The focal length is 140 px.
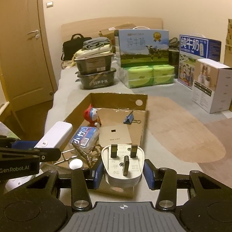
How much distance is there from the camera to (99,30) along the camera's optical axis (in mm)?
1519

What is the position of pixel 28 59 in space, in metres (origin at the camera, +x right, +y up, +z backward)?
(-1.136, 0.759, -1.529)

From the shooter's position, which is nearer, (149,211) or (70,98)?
(149,211)

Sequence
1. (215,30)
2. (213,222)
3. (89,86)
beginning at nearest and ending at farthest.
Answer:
(213,222), (89,86), (215,30)

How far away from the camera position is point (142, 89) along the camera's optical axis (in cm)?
68.8

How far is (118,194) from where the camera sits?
0.25 meters

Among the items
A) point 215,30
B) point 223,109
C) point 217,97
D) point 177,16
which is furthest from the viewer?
point 177,16

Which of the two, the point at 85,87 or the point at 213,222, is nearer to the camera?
the point at 213,222

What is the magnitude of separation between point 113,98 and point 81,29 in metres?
1.43

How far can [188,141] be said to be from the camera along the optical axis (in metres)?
0.36

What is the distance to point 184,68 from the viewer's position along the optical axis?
2.250ft

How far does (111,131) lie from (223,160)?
0.33 meters

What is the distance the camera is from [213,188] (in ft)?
0.20

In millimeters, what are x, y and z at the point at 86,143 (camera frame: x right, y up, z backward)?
(-73, -68, -347)

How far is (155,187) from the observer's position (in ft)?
0.29

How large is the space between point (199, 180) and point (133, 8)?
2.04 m

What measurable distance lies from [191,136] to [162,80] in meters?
0.42

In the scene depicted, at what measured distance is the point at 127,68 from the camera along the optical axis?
68.8cm

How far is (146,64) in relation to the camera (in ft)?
2.37

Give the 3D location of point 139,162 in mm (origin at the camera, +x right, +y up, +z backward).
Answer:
(22, -44, -130)

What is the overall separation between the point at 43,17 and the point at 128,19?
107.1 cm

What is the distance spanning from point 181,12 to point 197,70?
142.3cm
